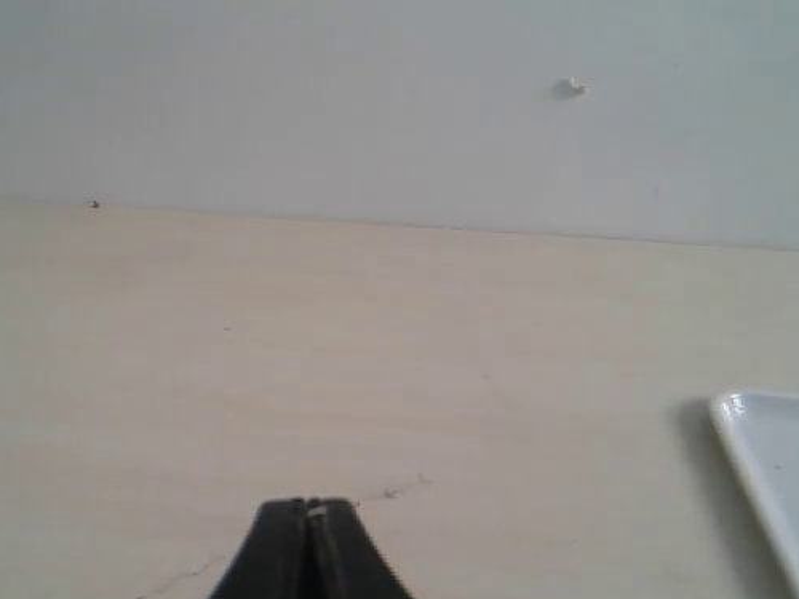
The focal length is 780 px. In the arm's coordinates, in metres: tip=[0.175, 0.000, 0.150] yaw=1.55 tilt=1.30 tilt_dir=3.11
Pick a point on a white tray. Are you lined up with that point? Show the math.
White tray: at (764, 427)
Where the gripper would land if it went straight down: below the picture
Error right in the picture ~ 0.272 m
Error up in the picture ~ 0.259 m
Picture right, in the arm's axes = (cos(yaw), sin(yaw)) = (cos(1.55), sin(1.55)) = (0.021, 1.000)
Picture up, in the arm's axes = (-sin(yaw), cos(yaw)) = (-1.000, 0.021)
Move = error right * picture right + error up * picture up = 0.272 * (0.021, 1.000) + 0.259 * (-1.000, 0.021) = (-0.253, 0.277) m
Target = tip + move = (0.175, 0.000) + (-0.253, 0.277) = (-0.078, 0.277) m
Length of the move = sqrt((-0.253)**2 + 0.277**2) = 0.375 m
Lined up (within 0.02 m)? 0.375 >= 0.02, so no
